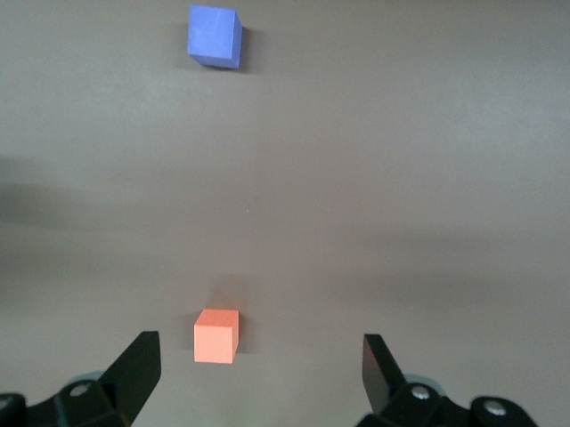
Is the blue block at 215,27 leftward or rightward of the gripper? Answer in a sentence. With respect to the fingers, the blue block at 215,27 is located on the left.
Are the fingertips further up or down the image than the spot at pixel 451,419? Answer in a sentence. In the image, the fingertips appear further up.
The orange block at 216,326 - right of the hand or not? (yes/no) No.
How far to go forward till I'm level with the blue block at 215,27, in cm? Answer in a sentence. Only counting the approach direction, the blue block at 215,27 is forward of the fingertip plane by 31.4cm.
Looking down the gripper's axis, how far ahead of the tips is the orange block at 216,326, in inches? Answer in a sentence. Ignoring sideways offset, the orange block at 216,326 is ahead of the fingertips along the gripper's pointing direction by 14.0in.
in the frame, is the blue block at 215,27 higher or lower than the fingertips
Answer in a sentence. In the frame, the blue block at 215,27 appears higher than the fingertips.
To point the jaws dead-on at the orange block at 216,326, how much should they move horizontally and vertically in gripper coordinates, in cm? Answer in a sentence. In the gripper's own frame, pointing the fingers straight at the orange block at 216,326 calls for a shift of 9.5cm left and 15.6cm down.
